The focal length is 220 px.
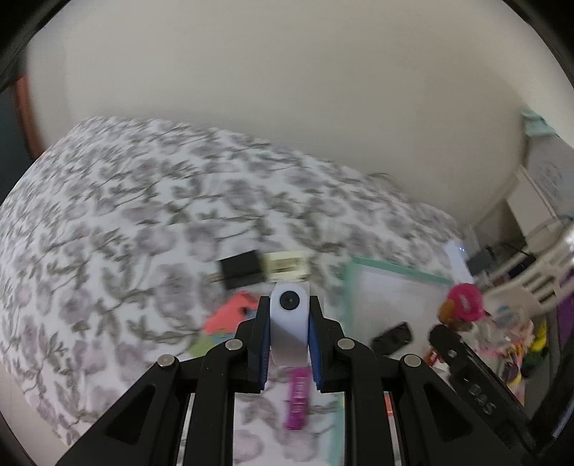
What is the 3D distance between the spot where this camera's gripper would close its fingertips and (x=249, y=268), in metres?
0.130

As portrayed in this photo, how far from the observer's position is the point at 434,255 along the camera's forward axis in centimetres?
39.7

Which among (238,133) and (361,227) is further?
(238,133)

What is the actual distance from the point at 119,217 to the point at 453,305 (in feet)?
1.436

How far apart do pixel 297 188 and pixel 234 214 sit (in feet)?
0.441

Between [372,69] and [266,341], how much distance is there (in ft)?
1.615

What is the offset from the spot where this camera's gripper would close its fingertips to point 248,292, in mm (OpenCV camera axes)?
(-48, 24, 147)

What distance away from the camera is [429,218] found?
18.27 inches

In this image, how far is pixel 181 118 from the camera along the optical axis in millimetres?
470

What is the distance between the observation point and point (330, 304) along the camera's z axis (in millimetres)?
293

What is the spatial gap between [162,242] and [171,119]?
41.4cm

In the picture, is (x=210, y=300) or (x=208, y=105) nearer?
(x=210, y=300)

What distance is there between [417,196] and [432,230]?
0.127 metres

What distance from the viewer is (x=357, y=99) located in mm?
376

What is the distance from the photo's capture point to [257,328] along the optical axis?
3.49 inches

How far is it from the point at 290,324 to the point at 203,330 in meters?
0.180

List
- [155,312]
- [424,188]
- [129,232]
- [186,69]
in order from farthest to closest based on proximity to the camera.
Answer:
[424,188] > [186,69] > [129,232] > [155,312]

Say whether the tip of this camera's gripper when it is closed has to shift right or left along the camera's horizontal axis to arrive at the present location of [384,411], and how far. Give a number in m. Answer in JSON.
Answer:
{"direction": "right", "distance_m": 0.027}

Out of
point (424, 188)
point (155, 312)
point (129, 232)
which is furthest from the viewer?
point (424, 188)

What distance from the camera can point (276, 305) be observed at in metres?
0.103

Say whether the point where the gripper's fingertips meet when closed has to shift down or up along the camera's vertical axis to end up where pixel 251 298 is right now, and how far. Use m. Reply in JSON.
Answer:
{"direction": "down", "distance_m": 0.026}

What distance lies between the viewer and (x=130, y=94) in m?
0.408

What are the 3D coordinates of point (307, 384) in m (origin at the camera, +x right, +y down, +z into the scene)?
(0.025, 0.161, 0.221)

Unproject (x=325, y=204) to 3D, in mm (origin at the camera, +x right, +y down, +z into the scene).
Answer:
(71, -76, 391)

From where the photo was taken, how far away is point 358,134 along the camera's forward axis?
439 mm

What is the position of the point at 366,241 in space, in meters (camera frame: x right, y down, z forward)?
(0.140, -0.009, 0.367)

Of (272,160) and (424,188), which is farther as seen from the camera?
(424,188)
